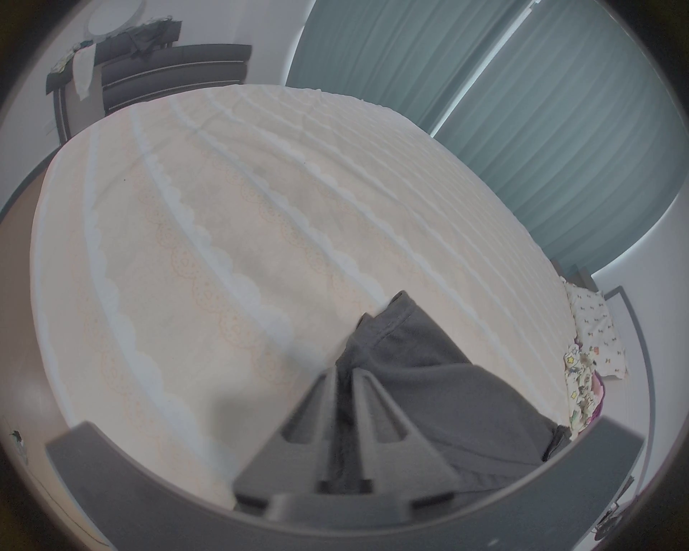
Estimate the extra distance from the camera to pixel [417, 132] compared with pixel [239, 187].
21.8 in.
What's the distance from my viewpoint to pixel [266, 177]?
6.6 in.
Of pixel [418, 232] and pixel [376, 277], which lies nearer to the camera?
Pixel [376, 277].
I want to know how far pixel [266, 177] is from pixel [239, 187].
1.3 in.
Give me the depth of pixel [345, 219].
7.1 in.
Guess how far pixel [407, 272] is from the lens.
7.0 in.
